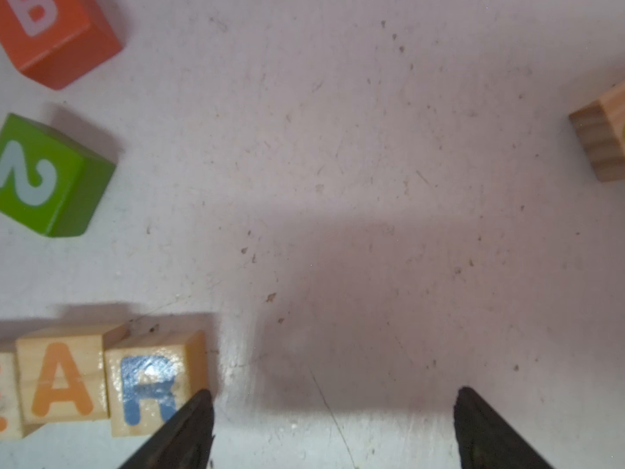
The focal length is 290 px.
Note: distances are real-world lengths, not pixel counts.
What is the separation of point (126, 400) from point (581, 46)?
0.218 meters

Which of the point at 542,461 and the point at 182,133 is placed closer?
the point at 542,461

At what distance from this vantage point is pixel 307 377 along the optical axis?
0.121 m

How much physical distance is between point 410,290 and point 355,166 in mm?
53

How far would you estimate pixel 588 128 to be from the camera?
0.350 feet

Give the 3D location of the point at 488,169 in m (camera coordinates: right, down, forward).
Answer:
(0.073, -0.025, 0.115)

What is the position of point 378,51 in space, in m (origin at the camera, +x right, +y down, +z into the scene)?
(0.027, -0.069, 0.117)

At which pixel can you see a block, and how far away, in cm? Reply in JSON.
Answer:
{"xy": [63, 378], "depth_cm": 11.3}

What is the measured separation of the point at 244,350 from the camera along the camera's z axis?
12.3 centimetres

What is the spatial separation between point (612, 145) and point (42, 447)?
253 millimetres

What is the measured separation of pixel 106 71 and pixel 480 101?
151 mm

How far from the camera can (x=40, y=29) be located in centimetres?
11.3

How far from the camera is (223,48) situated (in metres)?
0.121

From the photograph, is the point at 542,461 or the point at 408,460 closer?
the point at 542,461

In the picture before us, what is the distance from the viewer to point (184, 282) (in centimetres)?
12.4

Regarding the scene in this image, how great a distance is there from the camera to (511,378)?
11.5 centimetres

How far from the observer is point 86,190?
116mm
